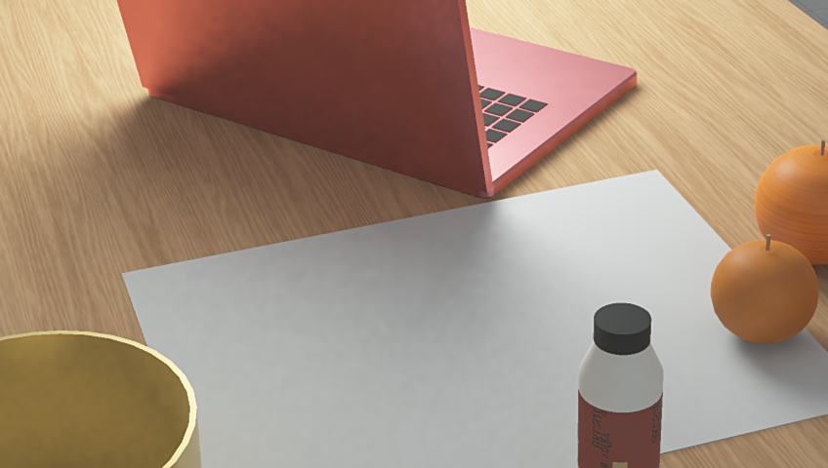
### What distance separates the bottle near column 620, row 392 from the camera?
About 94.0 cm.

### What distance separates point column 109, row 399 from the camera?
About 99.0 cm.

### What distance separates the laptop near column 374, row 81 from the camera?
About 126.0 cm.

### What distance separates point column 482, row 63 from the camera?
About 143.4 cm.

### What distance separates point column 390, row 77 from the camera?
About 124.8 cm.

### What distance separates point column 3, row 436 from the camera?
About 99.8 cm.

